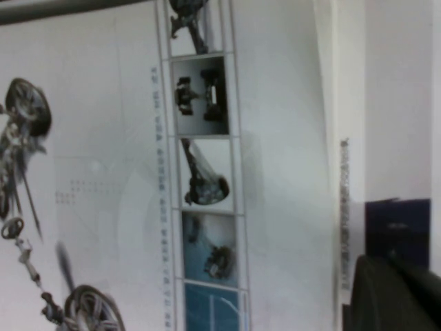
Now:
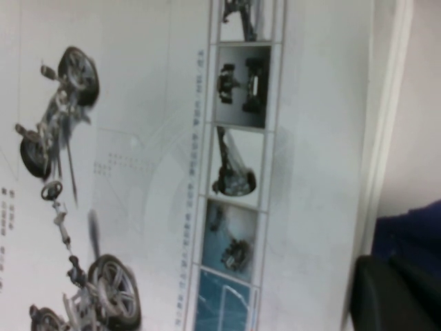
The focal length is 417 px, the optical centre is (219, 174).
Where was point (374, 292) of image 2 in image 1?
on the gripper
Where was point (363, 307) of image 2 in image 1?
on the gripper
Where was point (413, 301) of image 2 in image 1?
on the gripper
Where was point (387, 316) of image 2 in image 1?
on the gripper
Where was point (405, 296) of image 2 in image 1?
on the gripper
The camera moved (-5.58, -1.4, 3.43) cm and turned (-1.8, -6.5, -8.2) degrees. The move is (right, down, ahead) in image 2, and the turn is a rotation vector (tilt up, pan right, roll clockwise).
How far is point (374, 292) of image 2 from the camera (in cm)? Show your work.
Same point in image 1: it moves with the camera, so can't triangulate
Estimated depth ≈ 9.6 cm
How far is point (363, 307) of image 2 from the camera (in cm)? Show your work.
Same point in image 1: it moves with the camera, so can't triangulate
Estimated depth ≈ 10.7 cm
